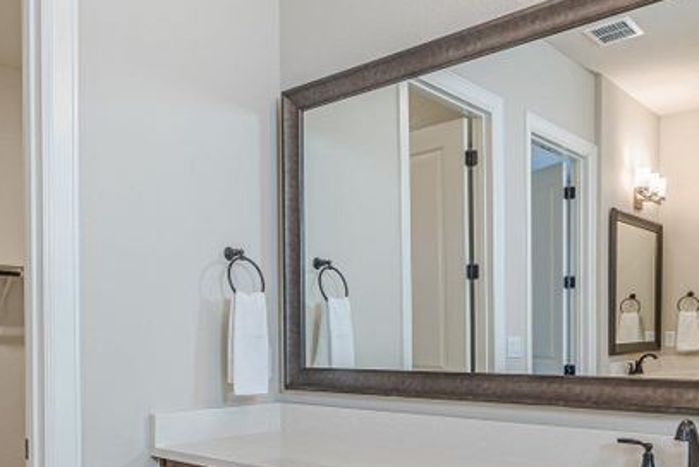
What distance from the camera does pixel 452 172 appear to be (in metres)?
2.15

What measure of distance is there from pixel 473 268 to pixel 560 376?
41 cm

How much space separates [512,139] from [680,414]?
85cm

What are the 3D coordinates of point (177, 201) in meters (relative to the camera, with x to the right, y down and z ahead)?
(-0.55, -0.09, 2.19)

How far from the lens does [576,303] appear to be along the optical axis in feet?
6.04

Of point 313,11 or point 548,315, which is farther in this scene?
point 313,11

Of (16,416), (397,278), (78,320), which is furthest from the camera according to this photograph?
(16,416)

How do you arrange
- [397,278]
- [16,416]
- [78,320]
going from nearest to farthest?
[78,320], [397,278], [16,416]

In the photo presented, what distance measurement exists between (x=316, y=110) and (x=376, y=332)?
31.5 inches

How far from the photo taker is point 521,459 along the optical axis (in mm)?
1819

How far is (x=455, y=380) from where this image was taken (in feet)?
6.61

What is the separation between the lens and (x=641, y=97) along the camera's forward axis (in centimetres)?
185

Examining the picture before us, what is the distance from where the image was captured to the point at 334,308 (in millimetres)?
2331

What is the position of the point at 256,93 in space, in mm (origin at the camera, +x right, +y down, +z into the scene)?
(-338, -479, 2537)

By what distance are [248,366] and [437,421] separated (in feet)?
2.10

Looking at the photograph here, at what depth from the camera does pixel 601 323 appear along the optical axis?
1794 mm

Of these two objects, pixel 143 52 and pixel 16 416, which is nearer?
pixel 143 52

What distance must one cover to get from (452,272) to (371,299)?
1.02 feet

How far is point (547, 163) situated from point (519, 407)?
667 mm

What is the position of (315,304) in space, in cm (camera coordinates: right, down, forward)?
(-12, 26, 238)

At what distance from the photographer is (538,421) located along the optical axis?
1.84 m

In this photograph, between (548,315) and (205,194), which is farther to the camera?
(205,194)

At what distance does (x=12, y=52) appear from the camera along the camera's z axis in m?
4.22
